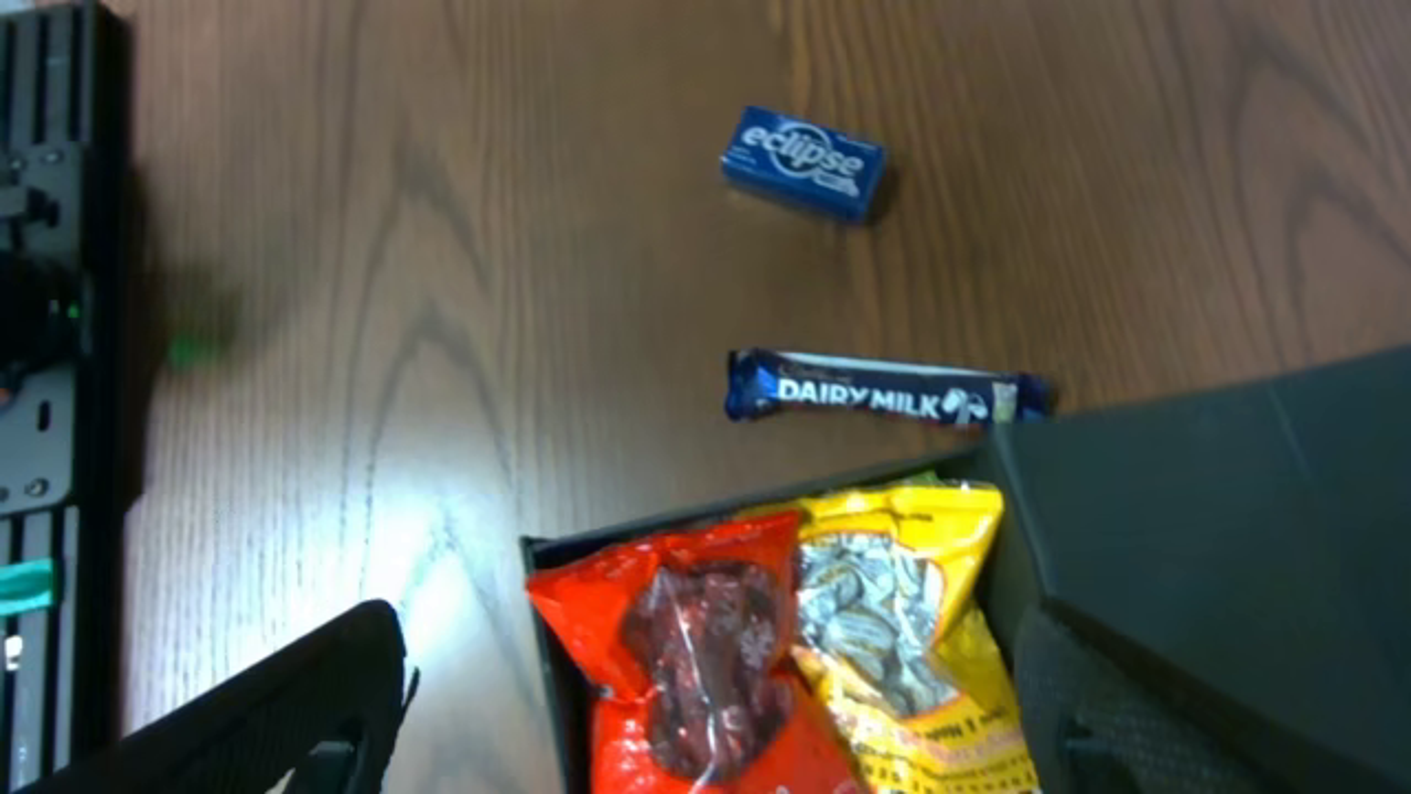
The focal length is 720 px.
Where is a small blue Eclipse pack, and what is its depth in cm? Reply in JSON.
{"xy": [796, 162], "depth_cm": 36.2}
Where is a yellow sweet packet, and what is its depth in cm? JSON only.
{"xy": [898, 660], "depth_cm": 27.7}
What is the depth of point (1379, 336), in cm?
34.7
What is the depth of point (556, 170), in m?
0.394
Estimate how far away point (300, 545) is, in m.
0.352
